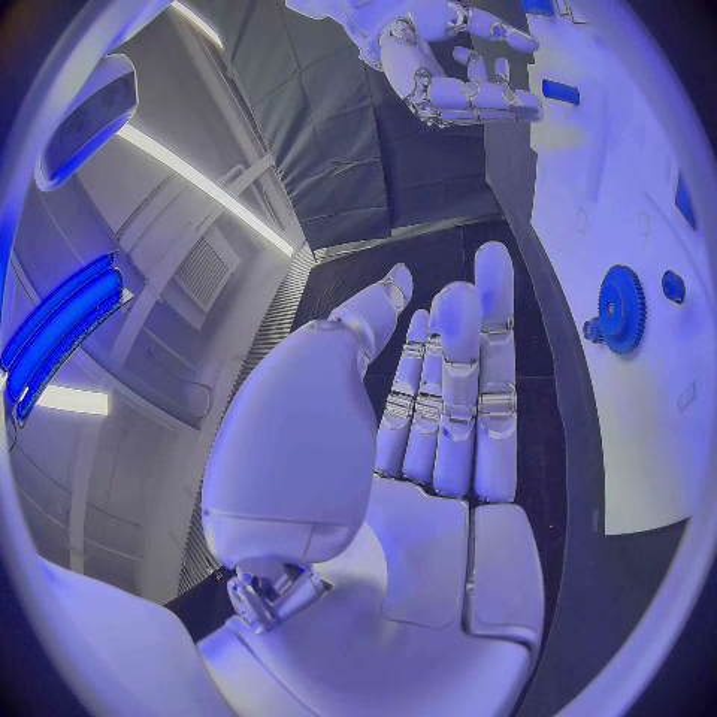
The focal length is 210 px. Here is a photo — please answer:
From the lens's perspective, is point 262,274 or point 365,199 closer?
point 365,199

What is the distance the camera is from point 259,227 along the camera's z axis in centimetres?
144.3

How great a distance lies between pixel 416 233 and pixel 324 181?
61.6cm

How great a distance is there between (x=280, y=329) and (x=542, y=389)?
1481 mm

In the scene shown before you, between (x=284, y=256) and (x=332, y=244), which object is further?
(x=284, y=256)

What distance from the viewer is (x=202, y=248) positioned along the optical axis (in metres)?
1.42

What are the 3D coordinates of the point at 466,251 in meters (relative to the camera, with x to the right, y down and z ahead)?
(0.532, -0.440, 0.897)

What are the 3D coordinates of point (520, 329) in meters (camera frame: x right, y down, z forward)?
(0.631, -0.097, 0.660)

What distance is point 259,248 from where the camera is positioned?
1.99 metres

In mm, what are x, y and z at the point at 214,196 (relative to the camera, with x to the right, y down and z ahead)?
(-1068, -946, 1056)

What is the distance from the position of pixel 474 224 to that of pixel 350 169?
29.19 inches

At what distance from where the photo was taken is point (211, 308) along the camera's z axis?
5.173ft

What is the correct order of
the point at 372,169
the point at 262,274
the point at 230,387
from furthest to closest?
1. the point at 262,274
2. the point at 230,387
3. the point at 372,169

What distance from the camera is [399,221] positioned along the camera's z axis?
114.7 cm

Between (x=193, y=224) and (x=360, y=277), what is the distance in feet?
5.11

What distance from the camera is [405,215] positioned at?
3.625 feet

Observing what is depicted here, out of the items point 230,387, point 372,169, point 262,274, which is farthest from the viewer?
point 262,274

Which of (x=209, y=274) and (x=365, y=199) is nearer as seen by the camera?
(x=365, y=199)

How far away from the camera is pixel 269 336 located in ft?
4.50

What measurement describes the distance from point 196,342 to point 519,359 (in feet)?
7.18

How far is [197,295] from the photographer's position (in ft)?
4.71

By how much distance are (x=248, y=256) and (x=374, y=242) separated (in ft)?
4.81

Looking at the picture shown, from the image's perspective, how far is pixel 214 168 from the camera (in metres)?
1.53
